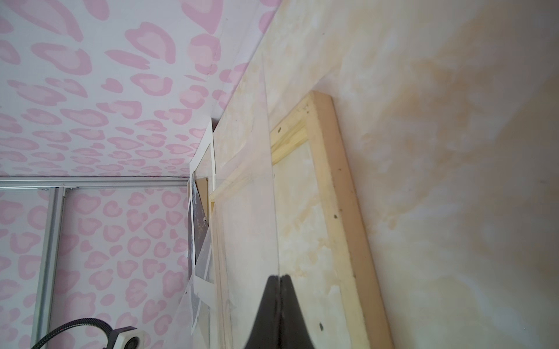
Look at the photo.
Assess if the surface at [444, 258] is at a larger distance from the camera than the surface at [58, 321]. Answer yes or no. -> no
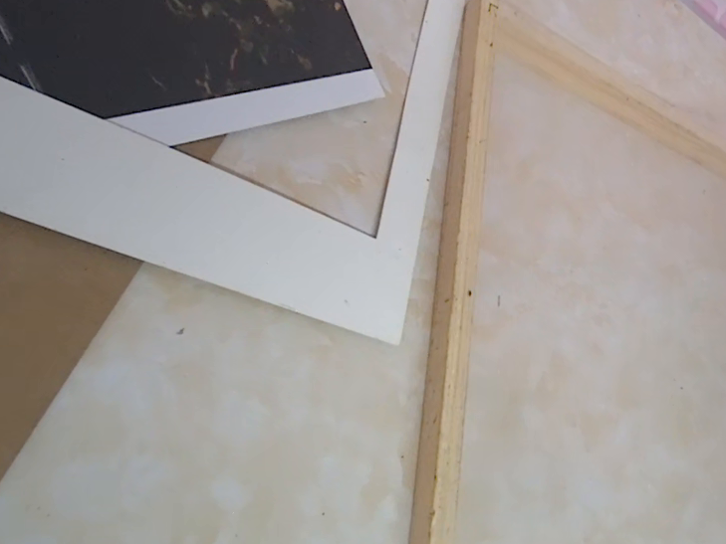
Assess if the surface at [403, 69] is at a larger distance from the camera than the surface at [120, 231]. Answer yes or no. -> yes
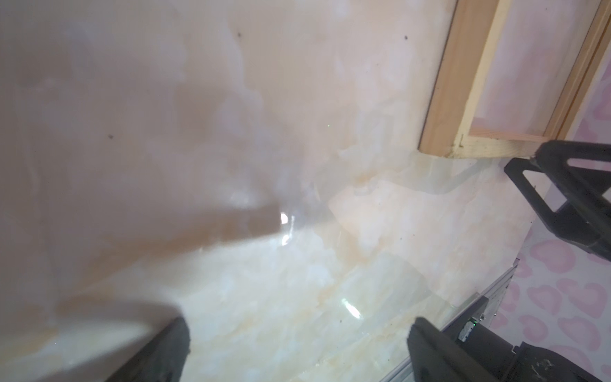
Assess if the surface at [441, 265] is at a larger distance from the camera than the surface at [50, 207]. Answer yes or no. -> yes
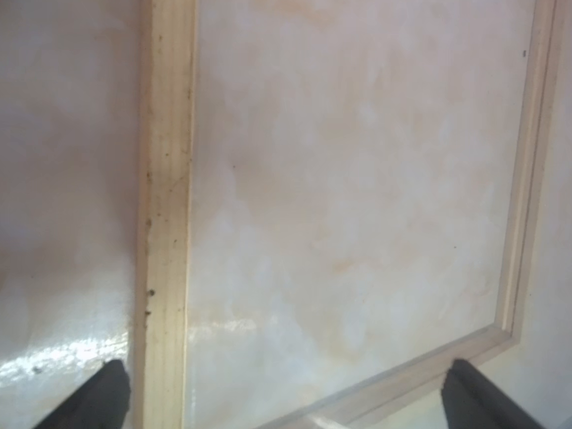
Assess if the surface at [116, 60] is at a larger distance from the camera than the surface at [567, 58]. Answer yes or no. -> no
